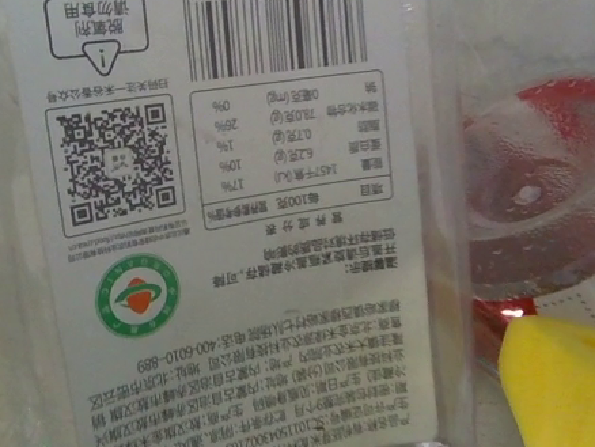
the barcode at [241, 37] forward distance from tips along the gripper's axis (inches) = 0.4
Fingers up or down in cam image for the barcode at [241, 37] = up
fingertip move to the white printed label at [216, 109] (L/R, U/D, F/B) (inches; use signs: + is left and down and forward) = 0.1, -1.6, 0.3
